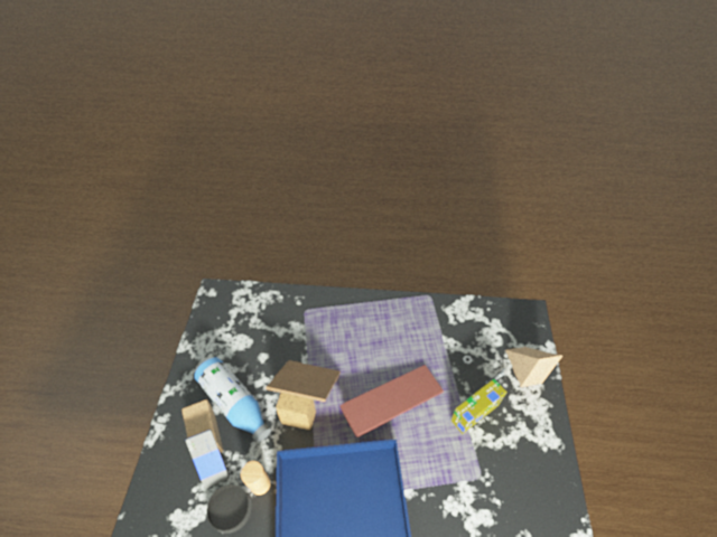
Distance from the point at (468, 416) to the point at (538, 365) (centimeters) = 16.7
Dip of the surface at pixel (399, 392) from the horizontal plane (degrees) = 9
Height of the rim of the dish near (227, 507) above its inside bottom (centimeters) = 1.7
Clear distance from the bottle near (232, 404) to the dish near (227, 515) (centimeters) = 8.0
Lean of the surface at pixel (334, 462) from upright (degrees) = 90
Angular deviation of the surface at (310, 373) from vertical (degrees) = 48
